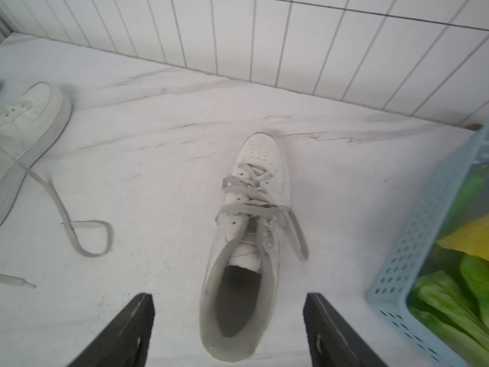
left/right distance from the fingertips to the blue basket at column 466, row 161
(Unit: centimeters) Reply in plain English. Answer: With respect to the gripper tips, the lateral displacement of the blue basket at column 466, row 161 is 29.5 cm right.
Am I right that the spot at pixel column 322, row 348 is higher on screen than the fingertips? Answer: No.
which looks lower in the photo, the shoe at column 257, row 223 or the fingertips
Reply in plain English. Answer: The fingertips are lower in the photo.
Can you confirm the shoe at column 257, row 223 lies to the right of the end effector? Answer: yes
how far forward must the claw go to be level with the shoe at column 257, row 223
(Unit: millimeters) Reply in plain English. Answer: Along the tool axis, the shoe at column 257, row 223 sits beyond the tool tip by 125 mm.
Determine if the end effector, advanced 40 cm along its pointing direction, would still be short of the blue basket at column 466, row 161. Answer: no
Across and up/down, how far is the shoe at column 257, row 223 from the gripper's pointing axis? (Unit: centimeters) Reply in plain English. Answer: The alignment correction needed for the shoe at column 257, row 223 in the gripper frame is 3.0 cm right and 5.4 cm down.
